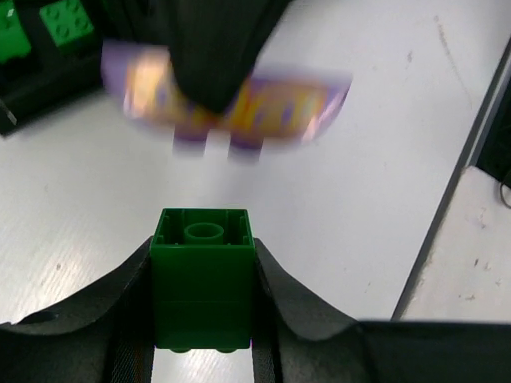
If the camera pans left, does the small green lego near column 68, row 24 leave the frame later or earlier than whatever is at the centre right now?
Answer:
later
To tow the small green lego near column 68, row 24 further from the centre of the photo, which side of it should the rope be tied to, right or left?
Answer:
left
